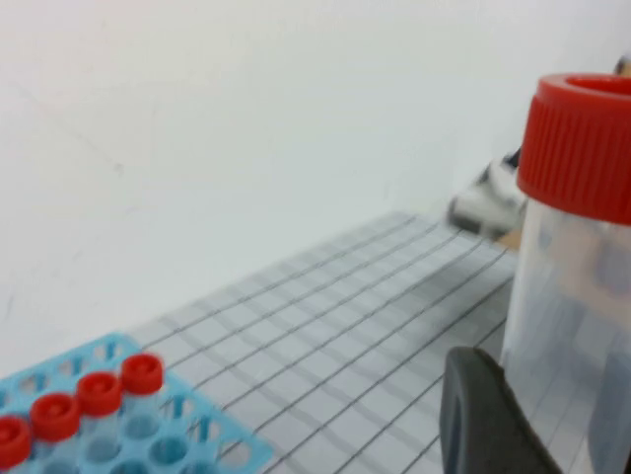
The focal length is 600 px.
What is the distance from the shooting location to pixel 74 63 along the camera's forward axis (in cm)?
48.1

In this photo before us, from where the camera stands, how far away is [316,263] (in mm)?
827

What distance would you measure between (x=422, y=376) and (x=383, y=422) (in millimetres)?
90

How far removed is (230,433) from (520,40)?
888 mm

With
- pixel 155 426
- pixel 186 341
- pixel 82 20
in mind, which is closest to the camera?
pixel 155 426

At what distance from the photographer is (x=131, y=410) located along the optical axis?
420 mm

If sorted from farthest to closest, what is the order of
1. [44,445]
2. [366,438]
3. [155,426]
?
1. [366,438]
2. [155,426]
3. [44,445]

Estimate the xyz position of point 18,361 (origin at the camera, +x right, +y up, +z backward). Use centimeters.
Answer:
(-26.5, -10.6, -53.6)

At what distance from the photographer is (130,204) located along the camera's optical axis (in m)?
0.573

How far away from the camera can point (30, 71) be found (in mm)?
456

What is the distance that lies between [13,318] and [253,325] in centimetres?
24.1

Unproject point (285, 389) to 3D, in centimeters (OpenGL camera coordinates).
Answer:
(-3.1, -14.0, -57.2)

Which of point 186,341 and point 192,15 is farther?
point 186,341

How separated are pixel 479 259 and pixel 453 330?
9.19 inches

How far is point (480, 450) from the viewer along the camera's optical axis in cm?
7.7

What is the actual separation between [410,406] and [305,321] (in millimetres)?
167

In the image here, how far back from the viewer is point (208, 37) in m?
0.570

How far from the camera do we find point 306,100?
0.707 m

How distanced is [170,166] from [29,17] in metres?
0.188

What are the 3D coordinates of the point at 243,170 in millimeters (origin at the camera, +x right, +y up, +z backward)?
(-84, 81, -674)

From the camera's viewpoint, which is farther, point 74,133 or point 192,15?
point 192,15

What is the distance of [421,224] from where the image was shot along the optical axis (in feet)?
3.314

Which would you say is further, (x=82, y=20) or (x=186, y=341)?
(x=186, y=341)
